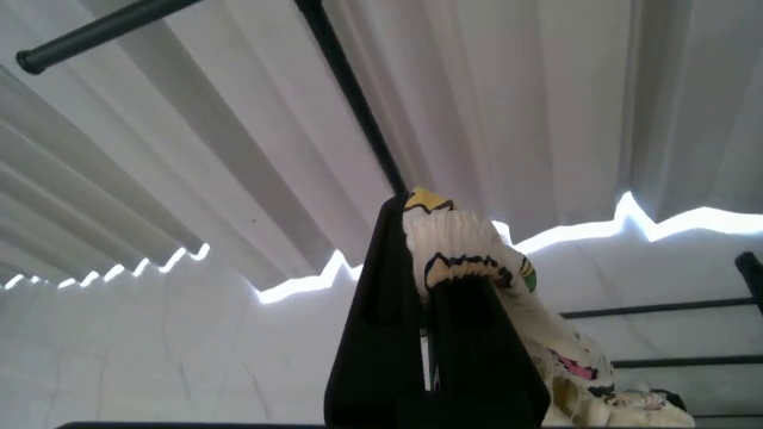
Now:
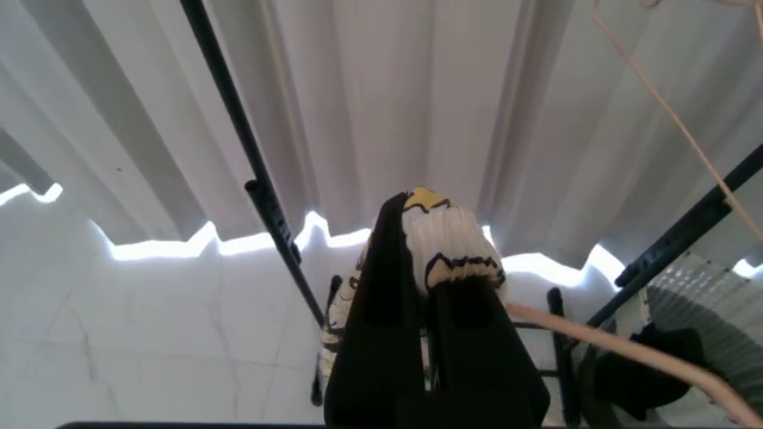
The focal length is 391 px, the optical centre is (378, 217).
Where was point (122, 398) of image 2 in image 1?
out of view
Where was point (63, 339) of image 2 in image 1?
[238, 381]
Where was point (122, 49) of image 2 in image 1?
[239, 111]
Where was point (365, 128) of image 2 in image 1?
[475, 121]
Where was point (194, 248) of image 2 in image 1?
[327, 279]
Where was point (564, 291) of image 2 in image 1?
[758, 253]
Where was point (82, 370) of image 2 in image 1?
[260, 407]
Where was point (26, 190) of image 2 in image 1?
[184, 252]
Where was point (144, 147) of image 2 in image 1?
[270, 195]
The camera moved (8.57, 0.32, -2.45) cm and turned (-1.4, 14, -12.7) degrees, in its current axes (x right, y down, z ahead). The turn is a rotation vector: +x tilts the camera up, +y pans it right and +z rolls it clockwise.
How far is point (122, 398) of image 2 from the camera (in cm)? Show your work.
Same point in image 1: out of view, so can't triangulate
Depth by eye ≈ 115.6 cm
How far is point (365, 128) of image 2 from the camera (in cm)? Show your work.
Same point in image 1: (475, 121)
Lens distortion: small
Without the rotation = (475, 121) rotated by (1.4, -14, 12.7) degrees = (398, 127)
Parallax in x = 398 - 365 = 33 px
Pixels from centre = 398 - 378 = 20 px
Depth = (focal length · move right - pixels from centre · move ahead) / parallax = (391 · 8.57 - 20 · (-2.45)) / 33 = (3350.87 - (-49)) / 33 = 3399.87 / 33 = 103.0 cm
